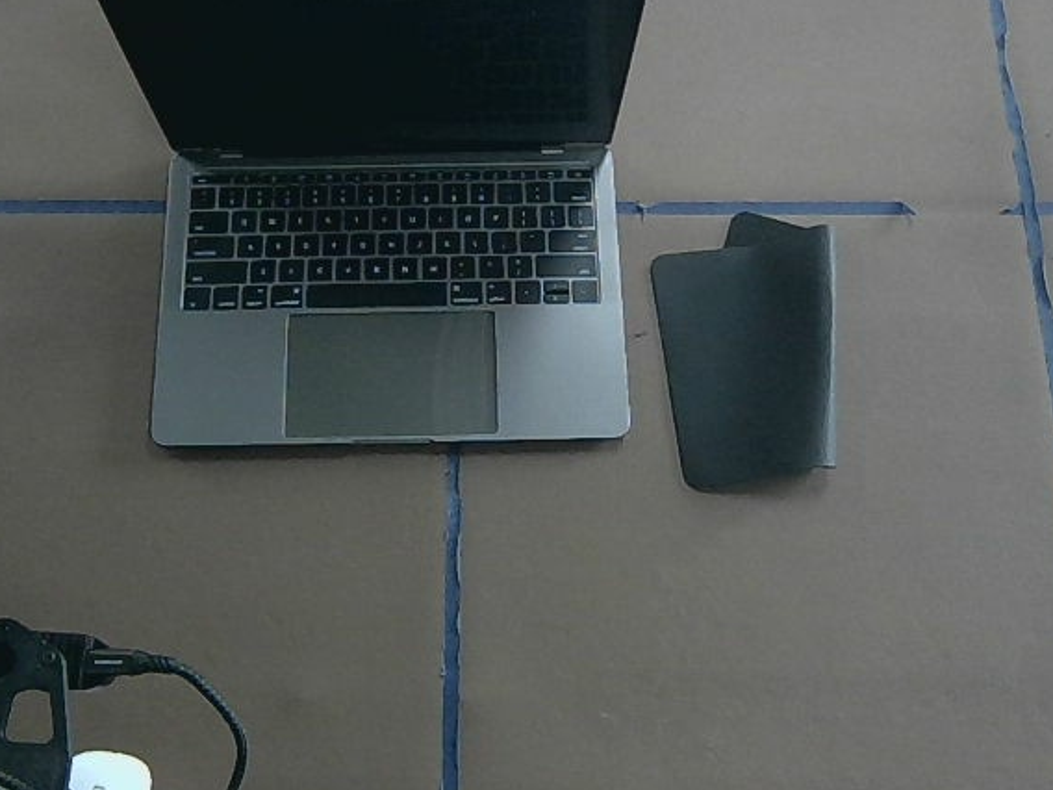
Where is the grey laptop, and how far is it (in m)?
(390, 216), 0.890 m
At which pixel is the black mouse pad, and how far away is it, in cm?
(749, 319), 86.2 cm
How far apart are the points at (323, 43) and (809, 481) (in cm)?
45.5
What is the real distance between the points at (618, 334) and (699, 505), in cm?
12.4
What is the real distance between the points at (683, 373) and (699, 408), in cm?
2.7
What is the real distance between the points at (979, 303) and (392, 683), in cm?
46.5
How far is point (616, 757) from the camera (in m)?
0.768
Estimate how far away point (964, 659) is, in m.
0.792
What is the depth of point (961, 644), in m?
0.795
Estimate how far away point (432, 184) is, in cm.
89.4
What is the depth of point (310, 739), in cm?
76.8
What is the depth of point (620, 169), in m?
0.902
